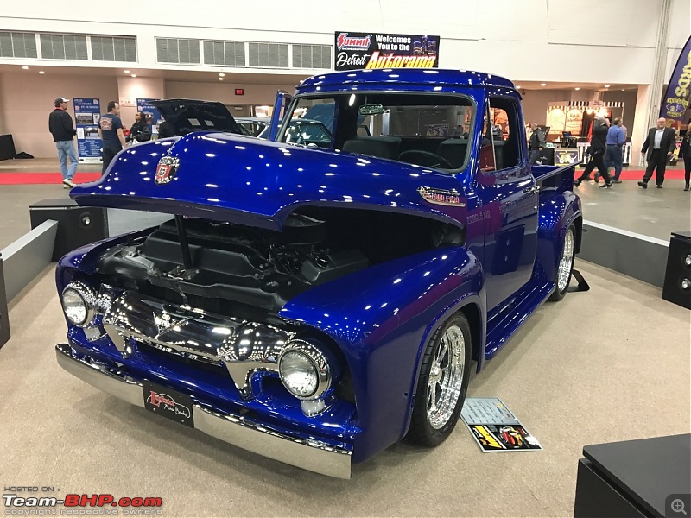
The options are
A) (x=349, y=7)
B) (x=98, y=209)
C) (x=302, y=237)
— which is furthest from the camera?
(x=349, y=7)

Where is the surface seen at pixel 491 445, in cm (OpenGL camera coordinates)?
(77, -98, -283)

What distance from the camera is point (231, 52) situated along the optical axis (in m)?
17.8

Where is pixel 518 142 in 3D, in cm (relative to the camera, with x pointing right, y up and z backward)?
(126, 85, -391)

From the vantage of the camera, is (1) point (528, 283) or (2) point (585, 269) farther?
(2) point (585, 269)

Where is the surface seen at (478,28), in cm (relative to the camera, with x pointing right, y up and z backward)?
(472, 823, -1908)

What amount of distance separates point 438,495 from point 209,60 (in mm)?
17897

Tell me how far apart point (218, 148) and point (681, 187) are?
15227 mm

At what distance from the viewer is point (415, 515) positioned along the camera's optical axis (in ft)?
7.59

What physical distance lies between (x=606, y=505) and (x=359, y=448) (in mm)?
870

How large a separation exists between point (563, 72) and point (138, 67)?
15.3 m

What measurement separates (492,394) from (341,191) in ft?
6.09

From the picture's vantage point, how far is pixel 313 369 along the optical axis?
204 centimetres

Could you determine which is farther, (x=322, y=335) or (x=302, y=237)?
(x=302, y=237)

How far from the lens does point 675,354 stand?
4047 mm

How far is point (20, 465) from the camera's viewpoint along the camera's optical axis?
104 inches

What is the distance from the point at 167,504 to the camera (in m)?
2.37

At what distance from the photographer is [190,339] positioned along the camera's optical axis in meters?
2.31

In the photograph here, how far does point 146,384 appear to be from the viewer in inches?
97.0

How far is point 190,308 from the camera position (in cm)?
247

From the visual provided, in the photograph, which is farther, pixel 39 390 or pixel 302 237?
pixel 39 390

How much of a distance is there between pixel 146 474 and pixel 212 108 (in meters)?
3.08

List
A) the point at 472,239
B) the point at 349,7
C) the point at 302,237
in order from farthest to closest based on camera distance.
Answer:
1. the point at 349,7
2. the point at 472,239
3. the point at 302,237
